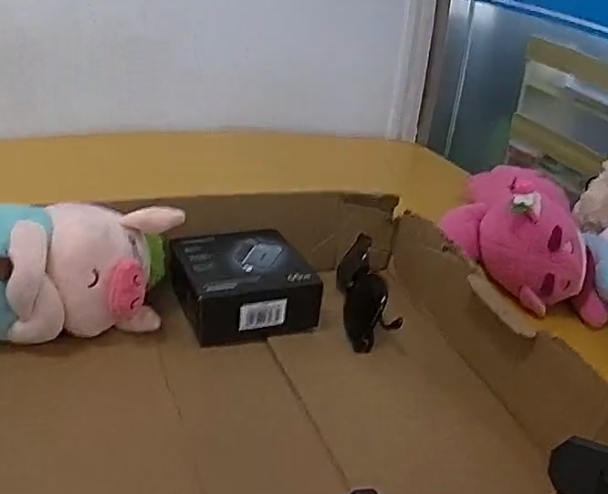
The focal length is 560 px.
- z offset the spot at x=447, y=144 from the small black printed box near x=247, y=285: 28.2 inches
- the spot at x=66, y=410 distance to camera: 12.1 inches
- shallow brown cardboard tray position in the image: x=494, y=344
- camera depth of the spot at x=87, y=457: 10.9 inches
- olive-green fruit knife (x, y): not visible
